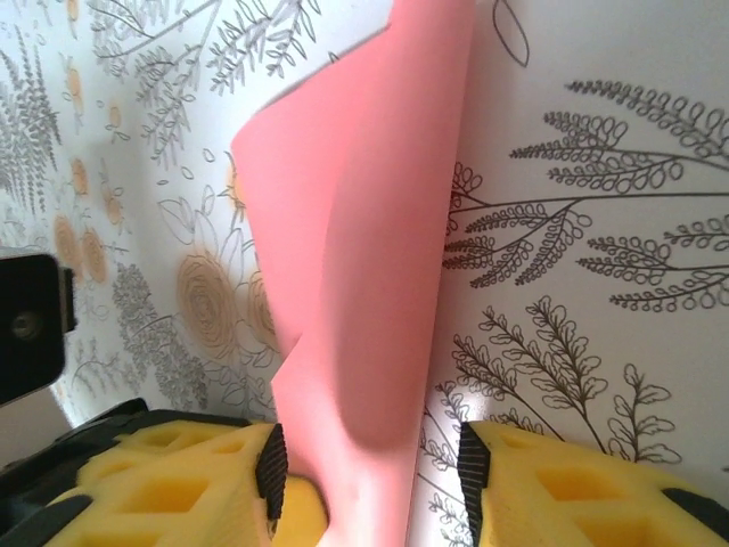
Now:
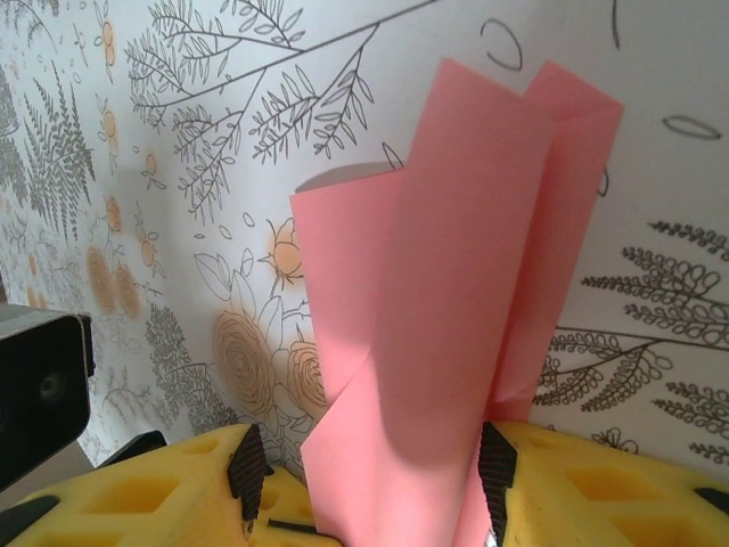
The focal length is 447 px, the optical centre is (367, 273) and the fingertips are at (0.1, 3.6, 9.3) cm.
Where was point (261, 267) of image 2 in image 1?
[221, 201]
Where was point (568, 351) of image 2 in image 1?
[502, 227]
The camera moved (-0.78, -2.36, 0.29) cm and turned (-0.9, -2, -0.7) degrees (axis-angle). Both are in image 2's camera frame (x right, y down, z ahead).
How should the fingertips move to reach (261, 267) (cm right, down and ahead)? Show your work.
Same point in image 1: (221, 201)
Lens distortion: small
Without the rotation = (221, 201) rotated by (0.9, 2, 0.7) degrees = (239, 193)
Disparity in y = 193 - 267 = -74 px
Pixels from centre = 193 - 273 = -80 px
Depth = (focal length × move down - pixels from centre × move ahead) / disparity = (447 × (-2.36) - (-80) × 0.29) / (-74) = (-1054.92 - (-23.2)) / (-74) = -1031.72 / (-74) = 13.9 cm
Right of the camera = (x - centre x) × depth / focal length = (261 - 367) × 13.9 / 447 = -3.3 cm
Down from the camera = (y - centre y) × depth / focal length = (267 - 273) × 13.9 / 447 = -0.2 cm
Offset = (right, down, depth) - fingertips = (-3.3, -0.2, 13.9) - (0.1, 3.6, 9.3) = (-3.4, -3.8, 4.6) cm
Would closing now pinch that exact spot? no
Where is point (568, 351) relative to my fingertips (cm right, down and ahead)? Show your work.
Same point in image 1: (502, 227)
Lens distortion: small
Without the rotation = (502, 227) rotated by (0.9, 2, 0.7) degrees = (520, 221)
Disparity in y = 221 - 351 = -130 px
Pixels from centre = 221 - 273 = -52 px
Depth = (focal length × move down - pixels from centre × move ahead) / disparity = (447 × (-2.36) - (-52) × 0.29) / (-130) = (-1054.92 - (-15.08)) / (-130) = -1039.84 / (-130) = 8.0 cm
Right of the camera = (x - centre x) × depth / focal length = (568 - 367) × 8.0 / 447 = 3.6 cm
Down from the camera = (y - centre y) × depth / focal length = (351 - 273) × 8.0 / 447 = 1.4 cm
Offset = (right, down, depth) - fingertips = (3.6, 1.4, 8.0) - (0.1, 3.6, 9.3) = (3.5, -2.2, -1.3) cm
Would closing now pinch that exact spot? no
